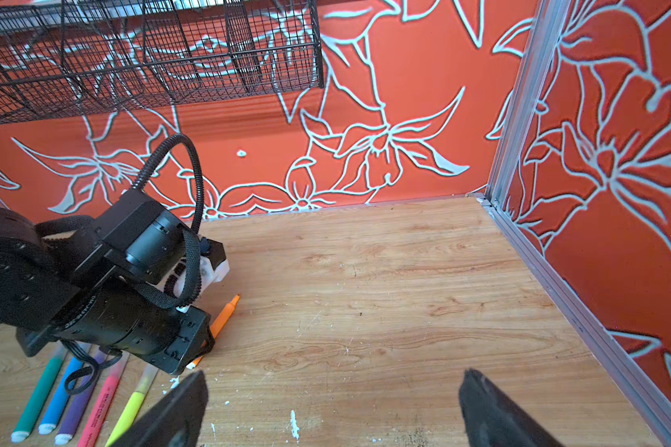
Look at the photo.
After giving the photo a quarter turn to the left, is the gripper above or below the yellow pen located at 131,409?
above
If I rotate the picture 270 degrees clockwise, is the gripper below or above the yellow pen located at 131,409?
above
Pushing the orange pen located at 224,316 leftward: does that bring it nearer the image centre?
no
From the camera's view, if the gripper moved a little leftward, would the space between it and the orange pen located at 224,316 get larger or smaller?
smaller
